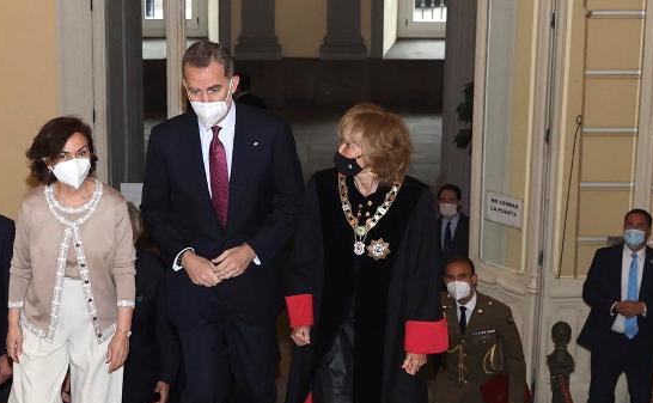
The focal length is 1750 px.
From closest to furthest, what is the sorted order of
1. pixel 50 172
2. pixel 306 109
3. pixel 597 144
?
pixel 50 172 → pixel 597 144 → pixel 306 109

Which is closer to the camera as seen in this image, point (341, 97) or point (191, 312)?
point (191, 312)

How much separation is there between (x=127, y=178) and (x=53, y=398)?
6.49 meters

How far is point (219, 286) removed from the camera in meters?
6.61

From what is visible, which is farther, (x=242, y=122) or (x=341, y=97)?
(x=341, y=97)

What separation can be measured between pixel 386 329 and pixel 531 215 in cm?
494

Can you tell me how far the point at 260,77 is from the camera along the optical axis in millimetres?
19192

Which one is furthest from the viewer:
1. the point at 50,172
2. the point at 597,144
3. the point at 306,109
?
the point at 306,109

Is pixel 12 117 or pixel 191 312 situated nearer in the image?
pixel 191 312

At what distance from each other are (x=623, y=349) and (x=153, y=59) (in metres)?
9.92

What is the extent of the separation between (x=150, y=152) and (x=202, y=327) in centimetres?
69

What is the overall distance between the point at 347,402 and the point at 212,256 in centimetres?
74

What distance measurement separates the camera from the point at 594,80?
11.2 m

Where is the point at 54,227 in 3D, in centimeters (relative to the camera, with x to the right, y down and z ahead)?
(-98, 10, 629)

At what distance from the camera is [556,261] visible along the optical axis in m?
11.4

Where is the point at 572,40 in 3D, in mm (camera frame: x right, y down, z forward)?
(1539, -1013, 11047)

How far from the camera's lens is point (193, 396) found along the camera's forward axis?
6685 mm

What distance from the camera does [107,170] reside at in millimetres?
11867

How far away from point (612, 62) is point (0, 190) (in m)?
4.10

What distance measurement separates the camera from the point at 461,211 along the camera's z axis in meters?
12.4

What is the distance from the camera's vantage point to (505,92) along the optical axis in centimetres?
1131

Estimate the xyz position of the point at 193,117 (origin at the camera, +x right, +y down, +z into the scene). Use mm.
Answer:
(-499, -313, 6554)

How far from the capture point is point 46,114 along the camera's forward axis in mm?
11562
